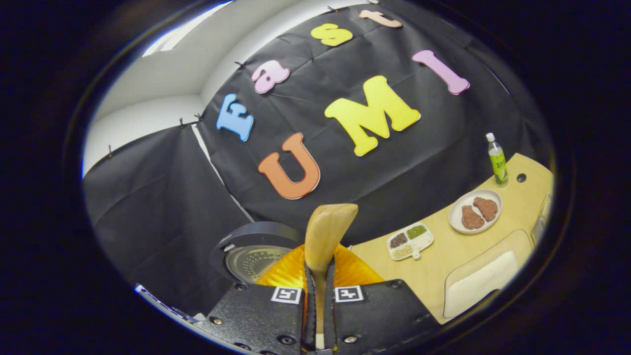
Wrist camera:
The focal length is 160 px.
From the point at (195, 125) to the wooden spoon at (325, 236) it is 144 cm.
Comparing how far the wooden spoon at (325, 236) and the point at (271, 285) are from the camera, the nearer is the point at (271, 285).
Along the camera's viewing axis, the point at (195, 117) is 99 cm out.
Between the point at (206, 157) and the point at (323, 280), the one more in the foreground is the point at (323, 280).
The point at (373, 98) sits 58 cm from the camera.
The point at (195, 125) and the point at (332, 222) differ in depth, and the closer of them is the point at (332, 222).
